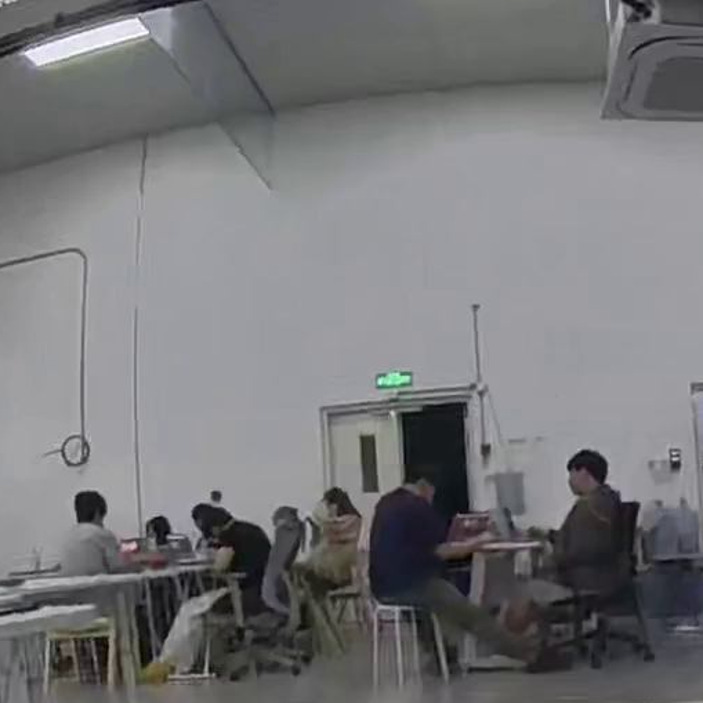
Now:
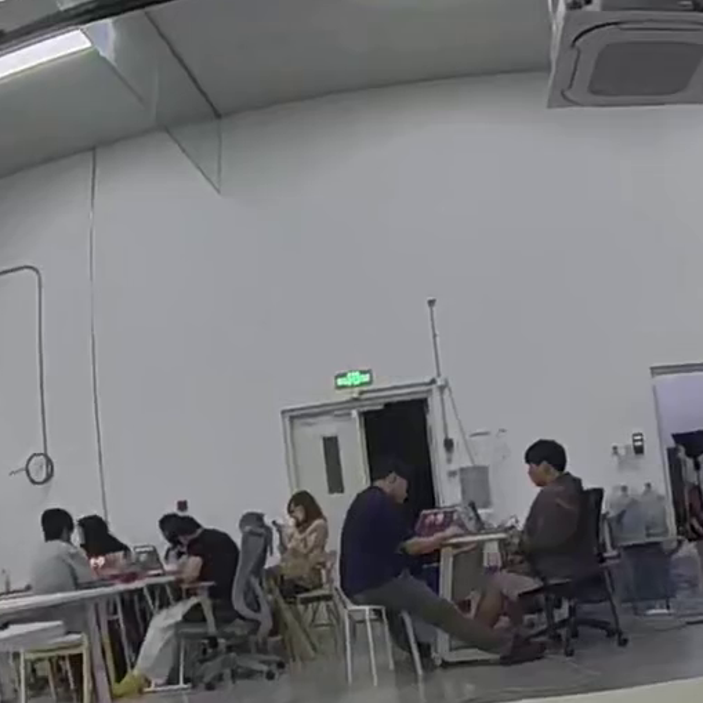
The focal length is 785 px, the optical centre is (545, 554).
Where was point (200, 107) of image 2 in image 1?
[254, 101]
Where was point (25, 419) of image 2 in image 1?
[64, 400]
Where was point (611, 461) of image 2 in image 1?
[647, 475]
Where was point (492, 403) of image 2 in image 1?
[529, 411]
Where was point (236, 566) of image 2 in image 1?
[267, 560]
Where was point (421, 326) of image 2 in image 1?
[464, 330]
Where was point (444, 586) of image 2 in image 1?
[474, 591]
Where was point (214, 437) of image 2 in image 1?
[251, 429]
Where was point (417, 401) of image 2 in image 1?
[456, 404]
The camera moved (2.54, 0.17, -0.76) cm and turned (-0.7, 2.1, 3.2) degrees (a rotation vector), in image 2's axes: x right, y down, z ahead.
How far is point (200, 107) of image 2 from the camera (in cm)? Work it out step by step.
Same point in image 1: (254, 101)
Lens distortion: too large to triangulate
Depth ≈ 618.9 cm
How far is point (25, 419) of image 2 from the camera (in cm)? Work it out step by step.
Same point in image 1: (64, 400)
Lens distortion: too large to triangulate
Depth ≈ 675.6 cm
